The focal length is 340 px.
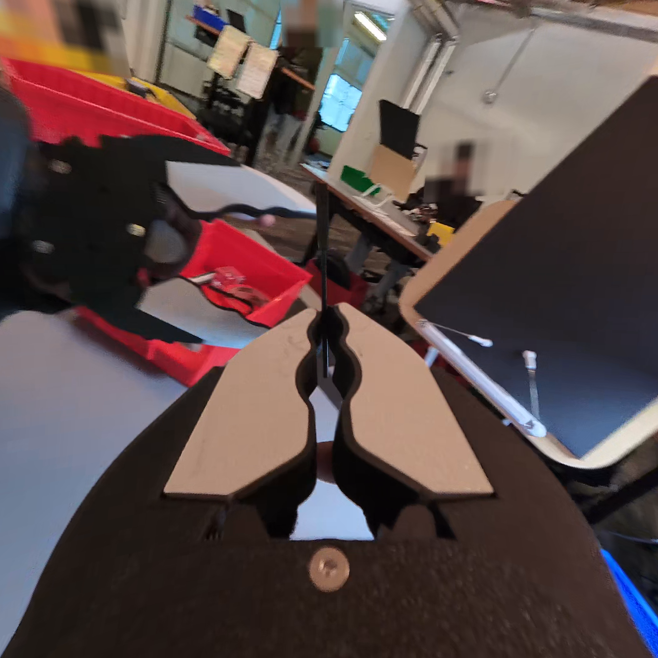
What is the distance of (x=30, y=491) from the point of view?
27.3 centimetres

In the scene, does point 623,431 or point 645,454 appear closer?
point 623,431

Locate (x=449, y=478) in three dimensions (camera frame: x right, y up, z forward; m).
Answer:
(0.024, -0.029, 0.065)

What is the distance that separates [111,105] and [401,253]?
1427 millimetres

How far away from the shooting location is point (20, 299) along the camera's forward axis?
0.213 m

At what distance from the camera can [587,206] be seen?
44.9cm

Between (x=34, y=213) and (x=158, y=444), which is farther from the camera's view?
(x=34, y=213)

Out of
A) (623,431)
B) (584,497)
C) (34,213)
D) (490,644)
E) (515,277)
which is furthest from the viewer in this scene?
(584,497)

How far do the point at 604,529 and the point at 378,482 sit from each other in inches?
98.16

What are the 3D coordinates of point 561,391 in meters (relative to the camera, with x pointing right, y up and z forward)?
(0.284, -0.077, 0.407)

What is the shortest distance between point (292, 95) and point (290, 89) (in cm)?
5.9

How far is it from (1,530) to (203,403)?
0.299 metres

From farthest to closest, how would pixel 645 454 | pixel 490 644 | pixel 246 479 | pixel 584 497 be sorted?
pixel 645 454
pixel 584 497
pixel 246 479
pixel 490 644

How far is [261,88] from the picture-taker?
242.0 centimetres

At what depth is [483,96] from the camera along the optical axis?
167.73 inches

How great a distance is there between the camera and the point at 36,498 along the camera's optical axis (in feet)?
0.891

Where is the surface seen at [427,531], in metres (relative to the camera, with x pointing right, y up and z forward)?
(0.017, -0.034, 0.057)

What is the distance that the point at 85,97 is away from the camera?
2.704ft

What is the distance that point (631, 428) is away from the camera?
1.207 ft

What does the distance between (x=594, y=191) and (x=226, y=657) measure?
59.4cm

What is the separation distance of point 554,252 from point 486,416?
18.75 inches

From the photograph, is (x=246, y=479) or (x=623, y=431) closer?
(x=246, y=479)

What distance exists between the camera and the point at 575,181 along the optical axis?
465mm
